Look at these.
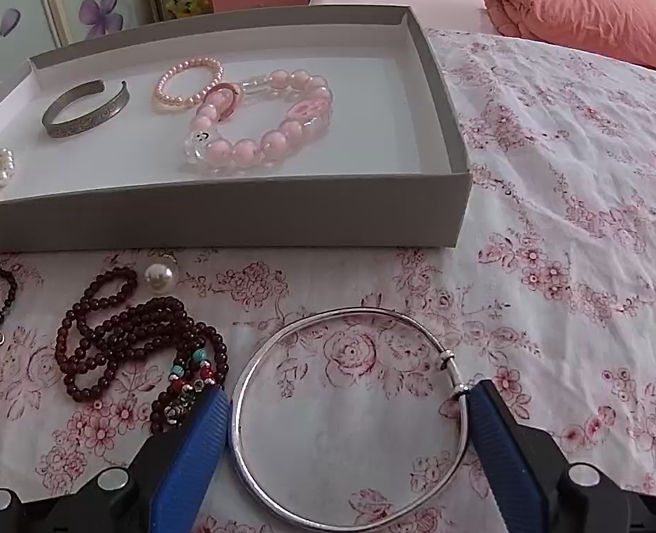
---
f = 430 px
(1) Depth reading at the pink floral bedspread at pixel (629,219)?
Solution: 0.165 m
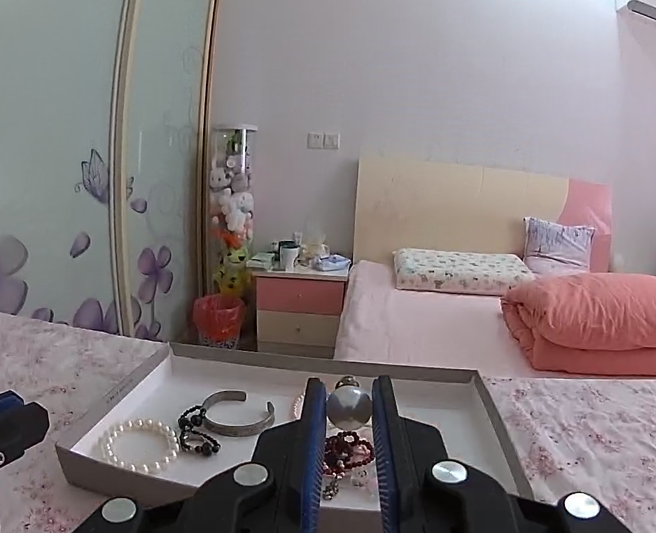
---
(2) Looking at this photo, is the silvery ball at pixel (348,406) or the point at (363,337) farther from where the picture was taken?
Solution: The point at (363,337)
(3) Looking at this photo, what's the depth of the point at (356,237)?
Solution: 2.272 m
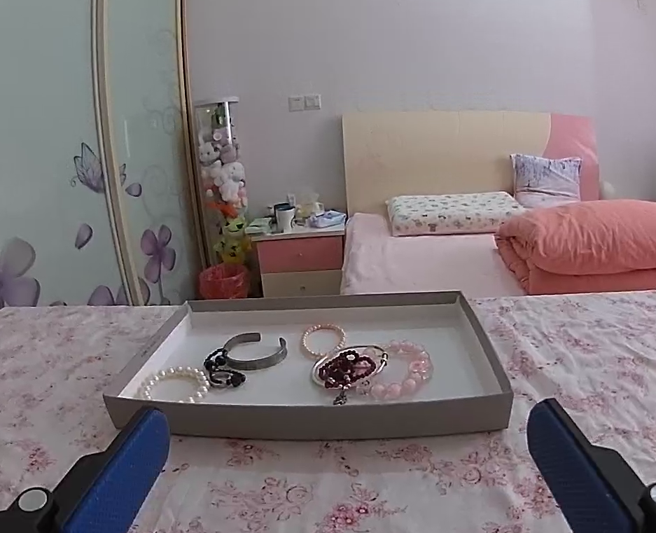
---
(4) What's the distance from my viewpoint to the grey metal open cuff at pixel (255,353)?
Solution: 0.436 m
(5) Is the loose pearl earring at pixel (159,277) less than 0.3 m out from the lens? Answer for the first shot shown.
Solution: Yep
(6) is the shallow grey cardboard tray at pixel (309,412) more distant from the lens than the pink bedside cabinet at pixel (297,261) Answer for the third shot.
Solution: Nope
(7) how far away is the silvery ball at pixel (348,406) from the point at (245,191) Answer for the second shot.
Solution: 2.174 m
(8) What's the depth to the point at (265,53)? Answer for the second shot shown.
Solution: 2.211 m
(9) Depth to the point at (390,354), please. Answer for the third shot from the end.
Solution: 0.131 m
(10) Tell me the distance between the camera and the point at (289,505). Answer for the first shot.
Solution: 0.102 m
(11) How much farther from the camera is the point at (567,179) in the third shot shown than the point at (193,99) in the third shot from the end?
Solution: 1.812 m
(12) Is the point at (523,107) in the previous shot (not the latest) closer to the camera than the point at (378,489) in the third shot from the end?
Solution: Nope
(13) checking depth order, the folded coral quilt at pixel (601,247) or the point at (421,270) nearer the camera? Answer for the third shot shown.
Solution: The folded coral quilt at pixel (601,247)
